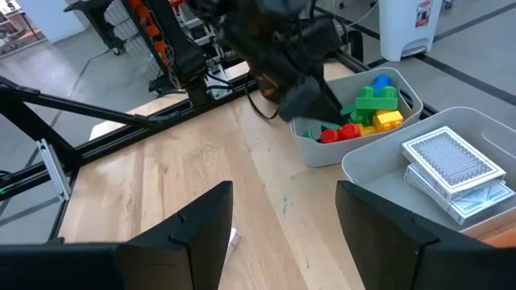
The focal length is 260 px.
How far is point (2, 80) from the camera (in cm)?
51.1
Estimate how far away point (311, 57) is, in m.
0.348
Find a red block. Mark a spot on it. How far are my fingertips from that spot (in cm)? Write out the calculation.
Where the fingertips would meet: at (284, 191), depth: about 10.9 cm
Red block: at (350, 131), depth: about 40.4 cm
Ahead = object depth - fingertip depth = 40.4 - 10.9 = 29.5 cm
Right of the fingertips: about 13.1 cm
Down from the fingertips: about -4.3 cm
Total distance = sqrt(ahead^2 + right^2 + down^2) = sqrt(29.5^2 + 13.1^2 + (-4.3)^2) = 32.6 cm
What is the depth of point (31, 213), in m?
2.035
